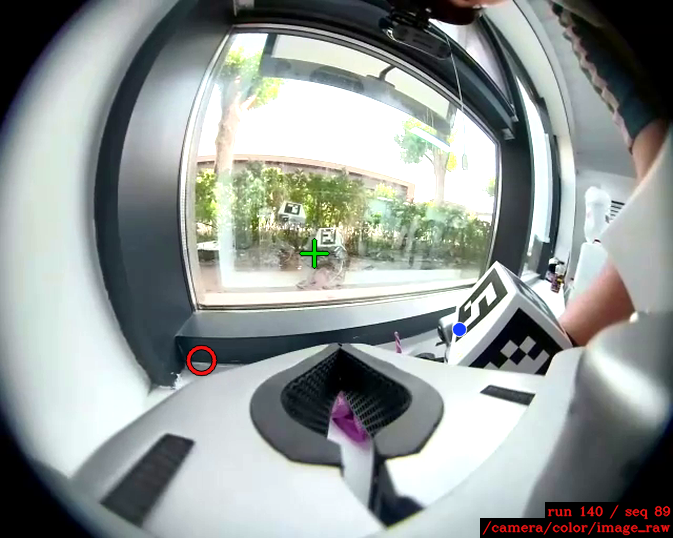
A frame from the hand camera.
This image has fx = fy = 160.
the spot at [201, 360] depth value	17.4 cm
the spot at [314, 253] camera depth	28.9 cm
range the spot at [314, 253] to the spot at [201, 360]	25.8 cm
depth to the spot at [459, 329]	10.6 cm
